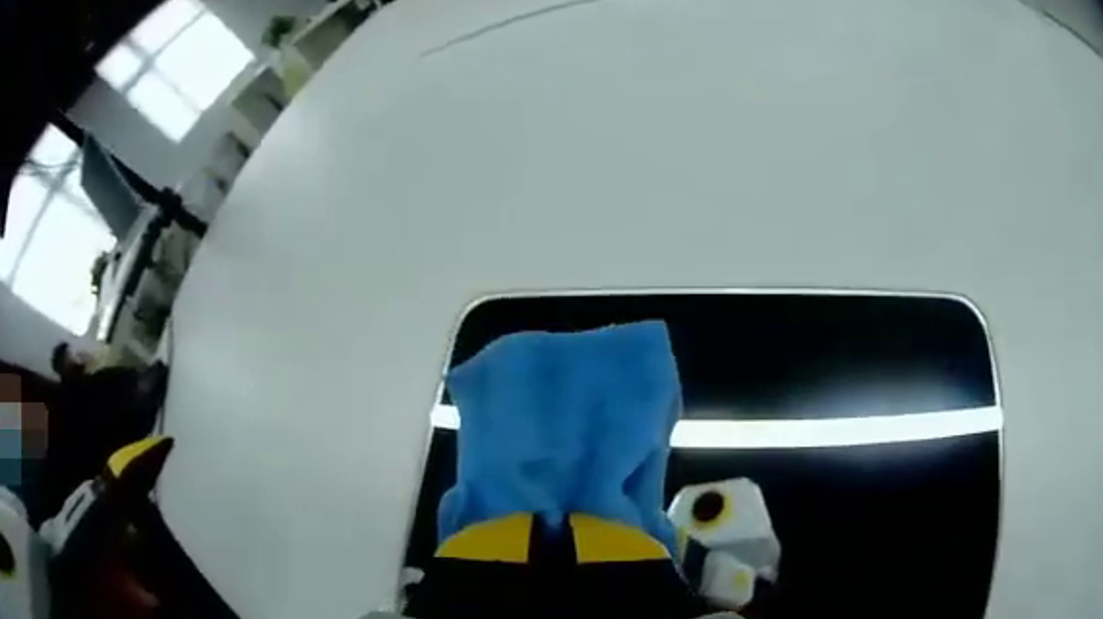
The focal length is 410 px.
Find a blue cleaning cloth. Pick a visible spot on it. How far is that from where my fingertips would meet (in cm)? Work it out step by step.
Where the fingertips would meet: pixel (562, 498), depth ≈ 12.8 cm
Blue cleaning cloth: pixel (567, 412), depth ≈ 11.3 cm
Forward = object depth - fingertip depth = 11.3 - 12.8 = -1.5 cm
Right of the fingertips ≈ 0.0 cm
Down from the fingertips ≈ -3.3 cm
Distance = sqrt(forward^2 + right^2 + down^2) = sqrt((-1.5)^2 + 0.0^2 + (-3.3)^2) = 3.6 cm
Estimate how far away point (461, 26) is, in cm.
41.2
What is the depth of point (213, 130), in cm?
300.7
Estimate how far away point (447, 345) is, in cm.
19.2
